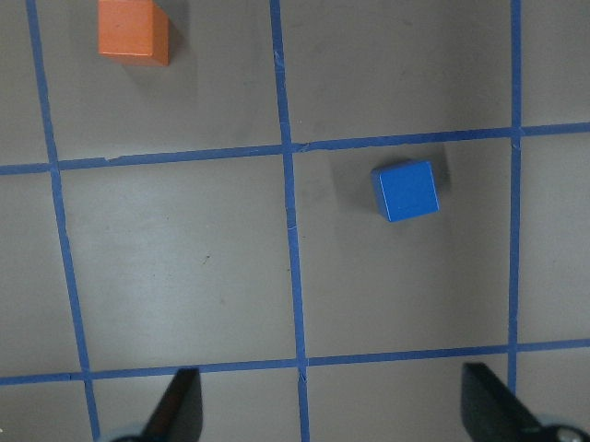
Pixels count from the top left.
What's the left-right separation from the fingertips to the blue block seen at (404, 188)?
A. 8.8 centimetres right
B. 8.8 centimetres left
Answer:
A
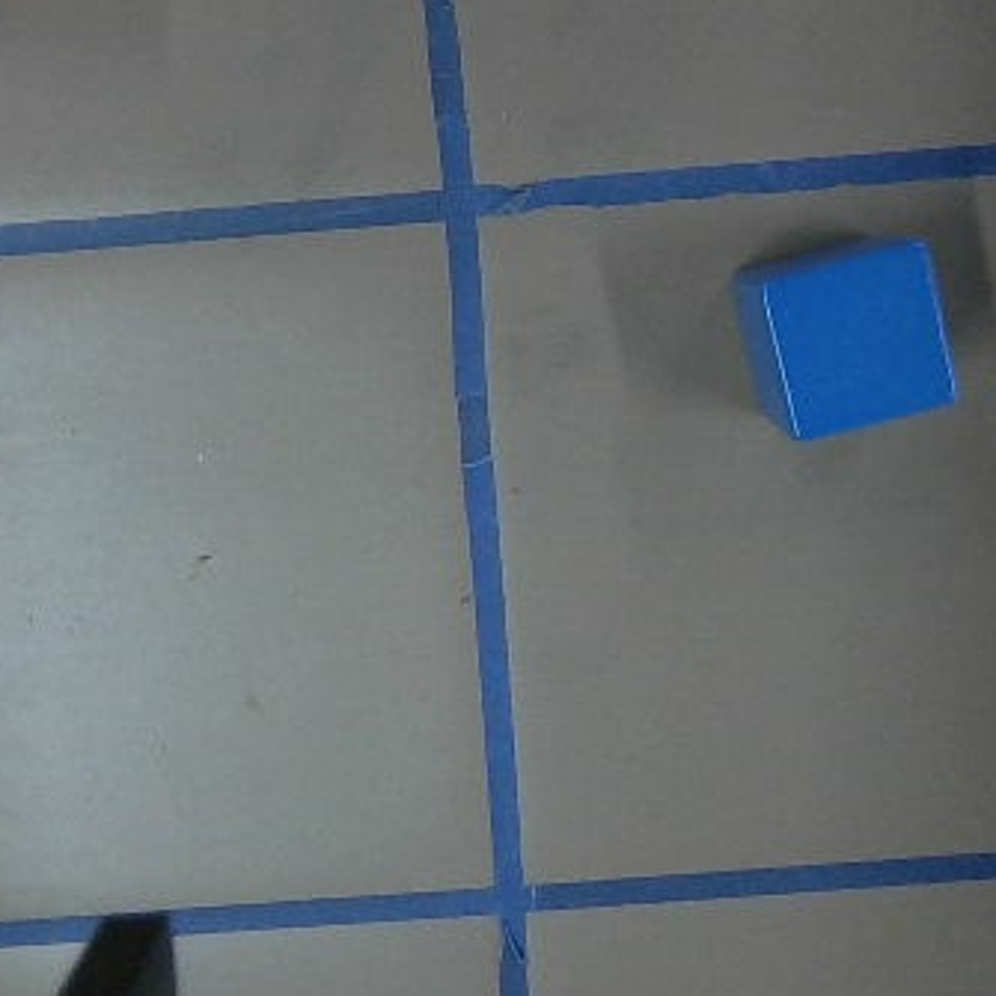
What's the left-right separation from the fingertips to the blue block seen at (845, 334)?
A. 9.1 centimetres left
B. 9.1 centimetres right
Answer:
B
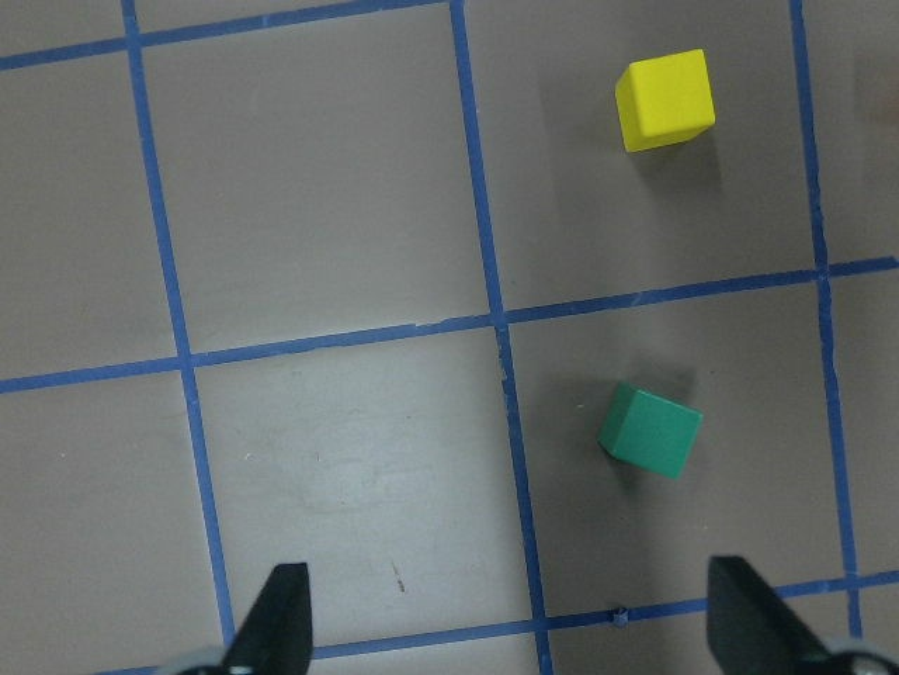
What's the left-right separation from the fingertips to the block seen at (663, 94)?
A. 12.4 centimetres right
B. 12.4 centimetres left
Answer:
A
